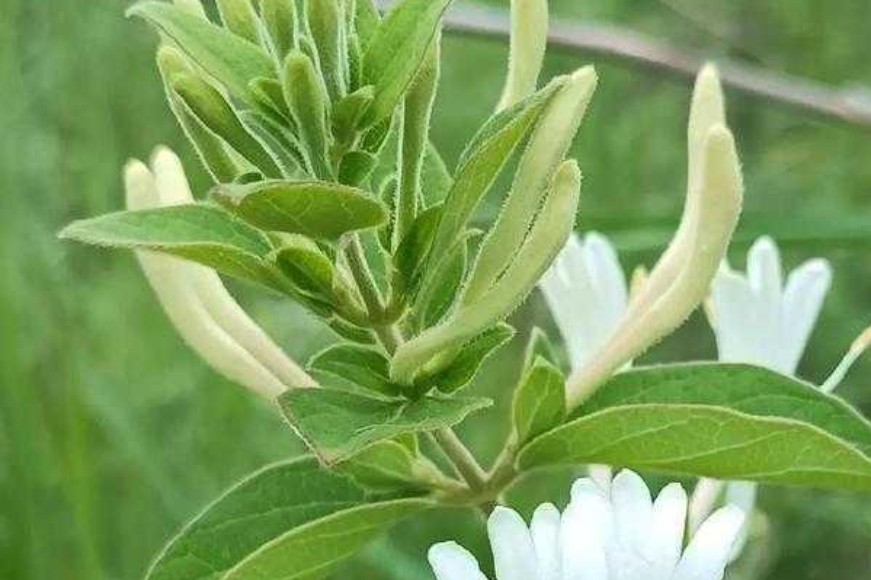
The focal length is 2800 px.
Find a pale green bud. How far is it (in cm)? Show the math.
Pixel: (532, 179)
Endpoints: (470, 301), (588, 69)
Apparent size = √((588 - 470)² + (301 - 69)²) = 260 px
True size ≈ 2.7 cm
Depth = focal length · true size / apparent size = 2800 · 2.7 / 260 = 29.1 cm
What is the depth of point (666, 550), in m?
0.291
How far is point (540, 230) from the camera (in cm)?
29.5
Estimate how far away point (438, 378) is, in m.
0.298
